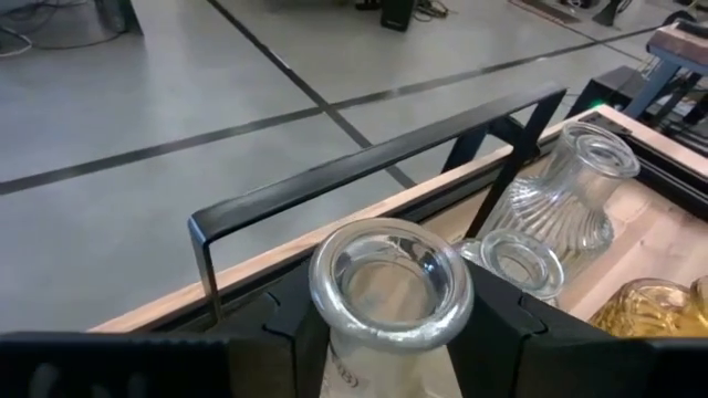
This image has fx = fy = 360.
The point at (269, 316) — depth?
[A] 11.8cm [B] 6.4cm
B

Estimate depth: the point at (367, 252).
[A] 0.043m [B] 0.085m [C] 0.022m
B

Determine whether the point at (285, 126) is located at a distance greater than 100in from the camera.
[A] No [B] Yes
A

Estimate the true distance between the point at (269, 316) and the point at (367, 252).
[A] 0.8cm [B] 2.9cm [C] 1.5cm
B

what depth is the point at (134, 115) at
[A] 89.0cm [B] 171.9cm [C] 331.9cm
B

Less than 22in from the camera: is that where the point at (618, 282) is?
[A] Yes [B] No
A

